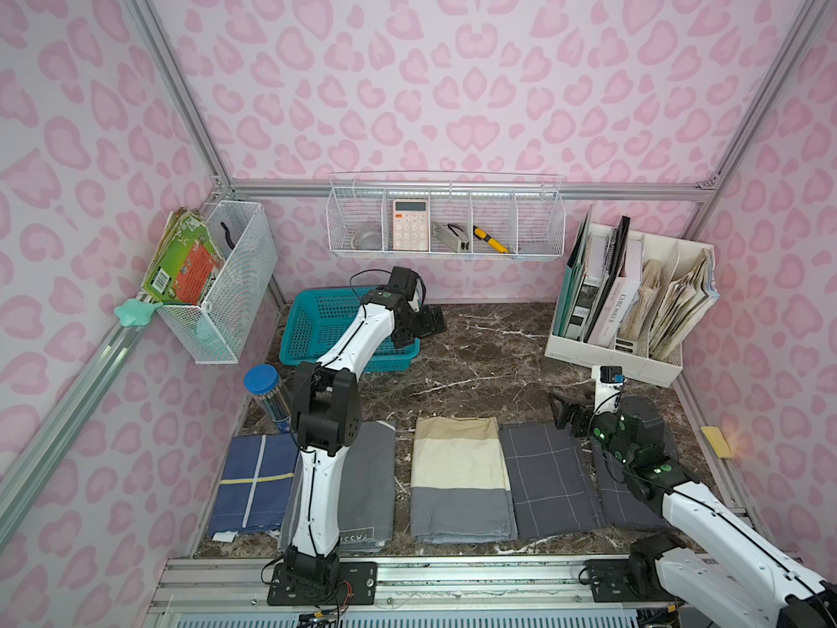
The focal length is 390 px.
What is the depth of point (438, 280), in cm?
121.8
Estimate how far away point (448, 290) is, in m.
1.240
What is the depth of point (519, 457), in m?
0.891
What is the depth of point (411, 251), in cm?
97.6
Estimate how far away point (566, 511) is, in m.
0.824
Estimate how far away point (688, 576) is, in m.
0.584
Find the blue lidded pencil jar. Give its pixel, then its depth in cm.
(262, 382), 80.8 cm
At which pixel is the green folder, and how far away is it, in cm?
(573, 277), 89.4 cm
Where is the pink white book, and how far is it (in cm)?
(608, 324), 101.0 cm
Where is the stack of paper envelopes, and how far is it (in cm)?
(679, 306), 93.7 cm
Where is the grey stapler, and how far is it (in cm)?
(455, 240), 91.3 cm
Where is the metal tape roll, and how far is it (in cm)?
(371, 242), 98.7 cm
